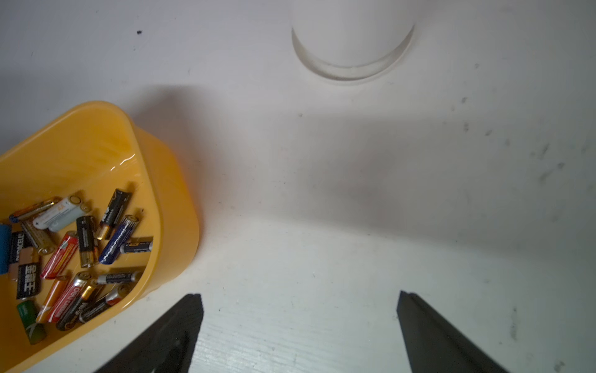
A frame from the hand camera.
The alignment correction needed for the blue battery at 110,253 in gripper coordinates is 19.0 centimeters left and 6.3 centimeters down.
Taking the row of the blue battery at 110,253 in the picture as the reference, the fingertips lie below it.
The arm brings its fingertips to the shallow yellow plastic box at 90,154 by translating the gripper 21.9 centimeters left, 1.7 centimeters up and 14.4 centimeters forward.
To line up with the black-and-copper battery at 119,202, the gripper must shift left.
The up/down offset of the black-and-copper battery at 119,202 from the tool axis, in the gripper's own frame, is 2.6 centimeters down.
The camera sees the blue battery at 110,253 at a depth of 21.0 centimeters.
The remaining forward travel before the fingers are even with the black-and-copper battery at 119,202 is 12.5 centimeters.
